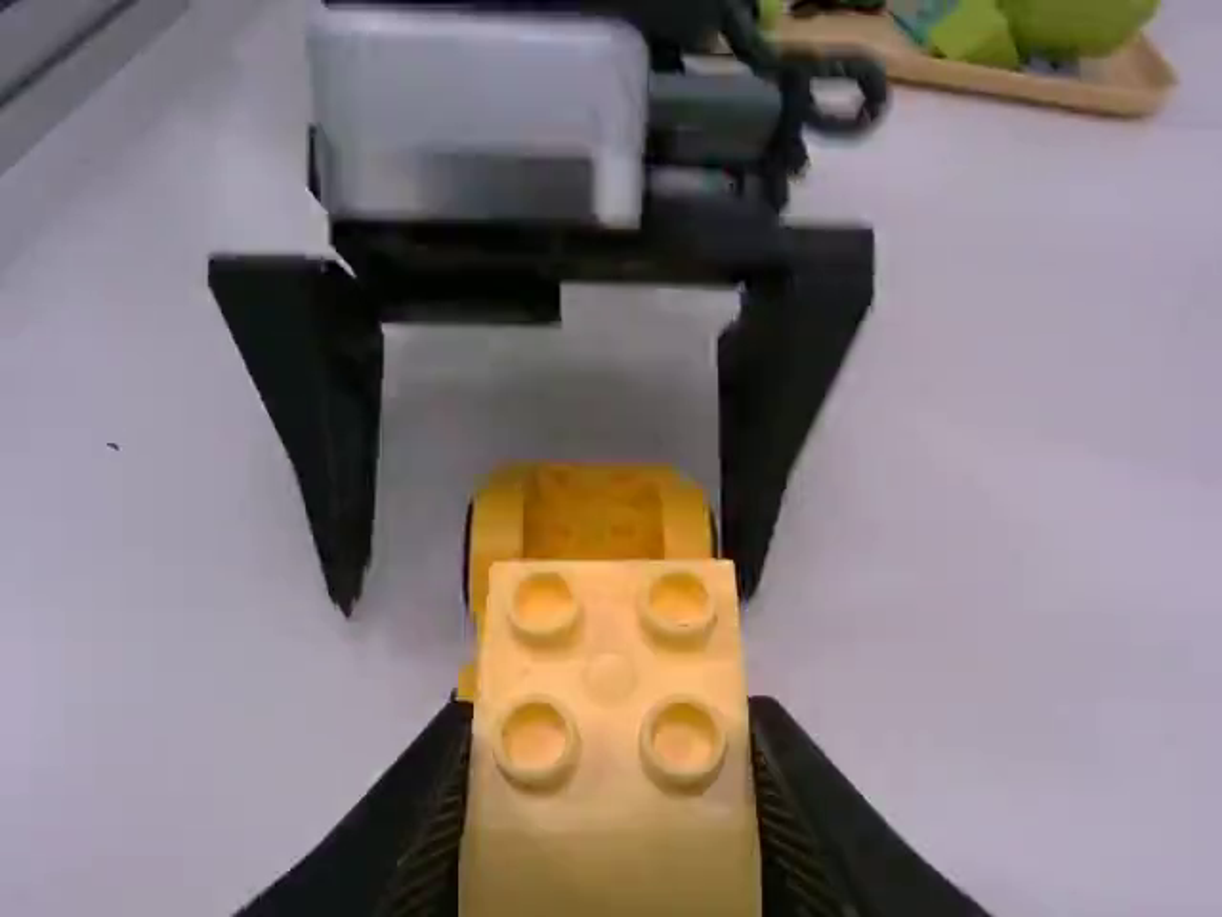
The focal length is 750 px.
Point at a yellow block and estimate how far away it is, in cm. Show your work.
Position in the image: (608, 788)
Edge pixels: (474, 738), (747, 738)
Apparent size = 747 - 474 = 273 px
Physical size ≈ 3.1 cm
Depth = focal length · physical size / apparent size = 750 · 3.1 / 273 = 8.5 cm
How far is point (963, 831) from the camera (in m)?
0.170
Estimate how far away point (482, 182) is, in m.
0.095
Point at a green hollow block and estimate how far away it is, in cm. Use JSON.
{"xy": [974, 33], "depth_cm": 36.9}
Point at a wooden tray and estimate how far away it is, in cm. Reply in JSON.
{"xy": [1127, 85], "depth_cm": 40.2}
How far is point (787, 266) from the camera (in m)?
0.156
